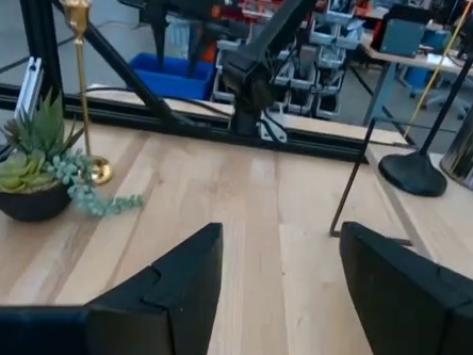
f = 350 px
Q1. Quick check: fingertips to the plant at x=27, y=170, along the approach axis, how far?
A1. approx. 27.1 centimetres

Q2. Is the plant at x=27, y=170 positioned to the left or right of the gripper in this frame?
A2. left

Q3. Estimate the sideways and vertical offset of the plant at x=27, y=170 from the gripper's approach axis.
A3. 26.1 centimetres left / 7.1 centimetres down

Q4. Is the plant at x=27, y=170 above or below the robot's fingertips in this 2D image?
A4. above

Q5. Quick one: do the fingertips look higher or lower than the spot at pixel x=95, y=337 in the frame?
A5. higher

